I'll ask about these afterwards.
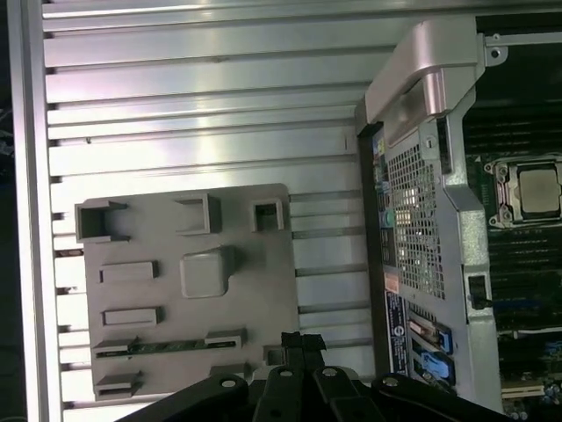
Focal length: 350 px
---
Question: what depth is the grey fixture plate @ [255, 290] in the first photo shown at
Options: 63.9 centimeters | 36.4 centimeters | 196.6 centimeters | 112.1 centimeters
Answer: 36.4 centimeters

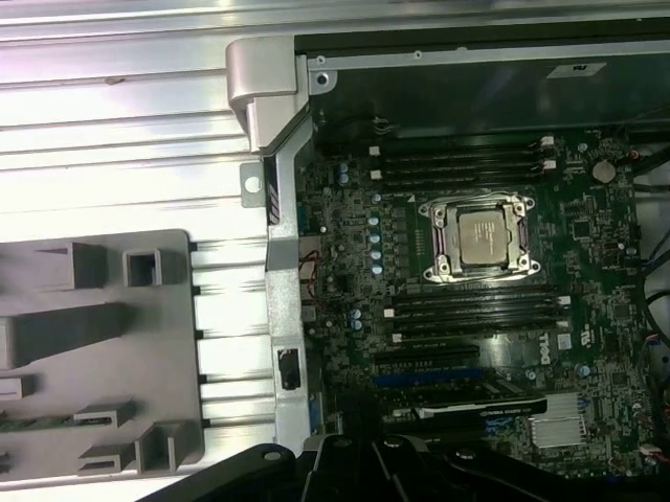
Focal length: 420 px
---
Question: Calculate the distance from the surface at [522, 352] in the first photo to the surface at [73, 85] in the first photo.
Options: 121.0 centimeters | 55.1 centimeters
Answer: 55.1 centimeters

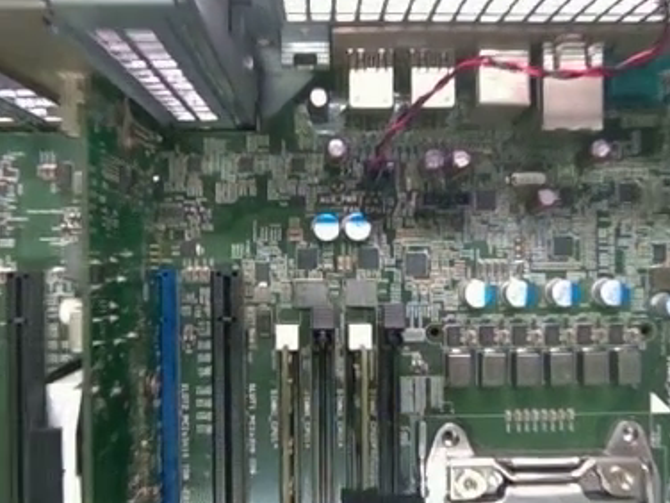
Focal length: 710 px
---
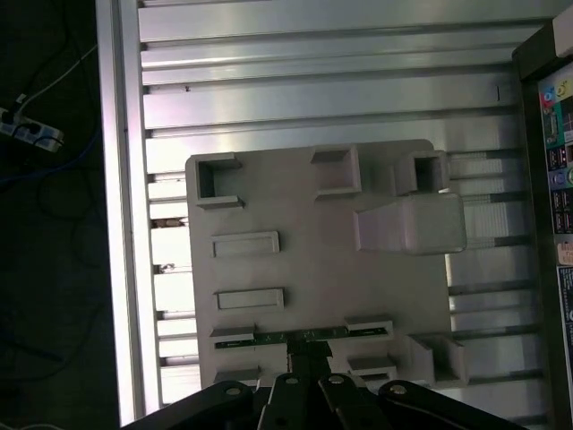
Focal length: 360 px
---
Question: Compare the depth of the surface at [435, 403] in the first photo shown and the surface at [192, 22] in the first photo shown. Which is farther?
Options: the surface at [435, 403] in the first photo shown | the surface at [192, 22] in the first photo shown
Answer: the surface at [192, 22] in the first photo shown

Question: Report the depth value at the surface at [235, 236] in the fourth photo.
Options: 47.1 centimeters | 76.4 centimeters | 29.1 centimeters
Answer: 29.1 centimeters

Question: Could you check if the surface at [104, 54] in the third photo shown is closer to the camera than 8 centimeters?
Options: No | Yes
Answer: No

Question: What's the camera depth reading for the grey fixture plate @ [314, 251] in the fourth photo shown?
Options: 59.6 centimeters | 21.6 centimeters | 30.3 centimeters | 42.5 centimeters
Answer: 30.3 centimeters

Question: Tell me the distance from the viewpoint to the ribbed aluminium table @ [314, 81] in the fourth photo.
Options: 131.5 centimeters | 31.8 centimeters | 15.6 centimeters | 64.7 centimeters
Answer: 31.8 centimeters

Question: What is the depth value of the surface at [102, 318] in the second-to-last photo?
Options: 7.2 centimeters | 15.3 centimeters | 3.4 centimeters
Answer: 15.3 centimeters

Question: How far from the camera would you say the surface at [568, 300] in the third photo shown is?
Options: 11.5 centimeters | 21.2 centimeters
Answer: 21.2 centimeters

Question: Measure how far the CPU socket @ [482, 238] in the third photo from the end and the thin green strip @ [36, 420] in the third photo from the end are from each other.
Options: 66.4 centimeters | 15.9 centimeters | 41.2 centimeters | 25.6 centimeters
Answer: 41.2 centimeters

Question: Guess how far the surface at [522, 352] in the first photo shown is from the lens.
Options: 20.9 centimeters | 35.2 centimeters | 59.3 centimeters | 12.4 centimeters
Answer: 35.2 centimeters

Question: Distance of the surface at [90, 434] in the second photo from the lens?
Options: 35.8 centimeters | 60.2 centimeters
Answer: 35.8 centimeters

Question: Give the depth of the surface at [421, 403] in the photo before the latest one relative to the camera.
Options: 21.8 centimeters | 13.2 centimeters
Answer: 21.8 centimeters

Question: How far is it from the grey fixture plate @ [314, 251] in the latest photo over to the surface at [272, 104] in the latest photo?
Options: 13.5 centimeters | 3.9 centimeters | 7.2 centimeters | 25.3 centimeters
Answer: 13.5 centimeters

